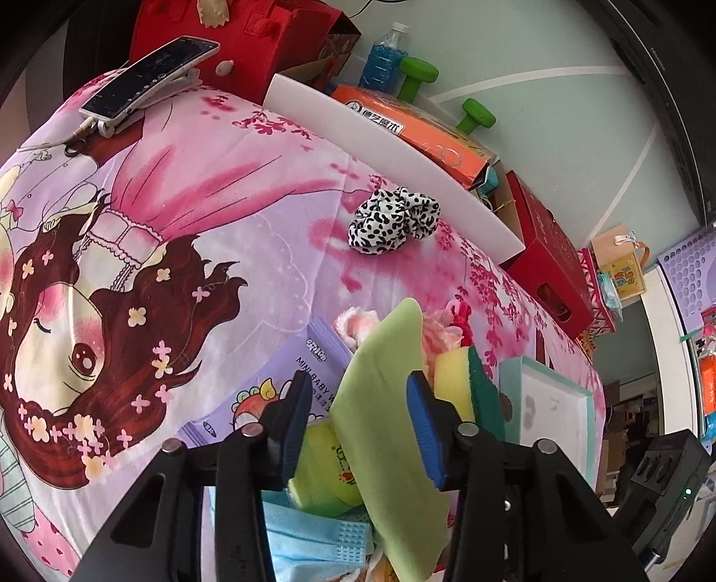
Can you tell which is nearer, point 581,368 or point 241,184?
point 241,184

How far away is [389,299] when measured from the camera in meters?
0.23

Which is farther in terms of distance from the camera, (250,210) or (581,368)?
(581,368)

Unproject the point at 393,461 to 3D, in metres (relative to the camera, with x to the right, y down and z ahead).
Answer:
(0.016, 0.068, 0.108)

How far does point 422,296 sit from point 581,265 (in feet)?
2.20

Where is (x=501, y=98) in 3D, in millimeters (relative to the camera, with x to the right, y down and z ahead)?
(306, -444, 393)

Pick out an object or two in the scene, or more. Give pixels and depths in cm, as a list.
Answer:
- green cloth (381,403): 12.5 cm
- pink printed bedsheet (188,188): 16.8 cm
- spotted scrunchie (392,220): 19.2 cm

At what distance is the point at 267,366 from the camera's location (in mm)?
139

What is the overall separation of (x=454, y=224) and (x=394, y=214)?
0.19m

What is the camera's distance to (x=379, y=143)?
0.926 ft

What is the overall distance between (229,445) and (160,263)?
136 mm

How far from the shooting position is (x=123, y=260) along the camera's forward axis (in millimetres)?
128

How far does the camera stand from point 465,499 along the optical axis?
0.05 meters

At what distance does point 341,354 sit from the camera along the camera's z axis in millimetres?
154

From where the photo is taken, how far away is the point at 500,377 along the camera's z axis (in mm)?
264

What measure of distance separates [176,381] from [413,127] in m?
0.36

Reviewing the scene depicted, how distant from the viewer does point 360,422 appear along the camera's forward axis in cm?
11.0

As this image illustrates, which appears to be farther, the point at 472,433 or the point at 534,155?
the point at 534,155
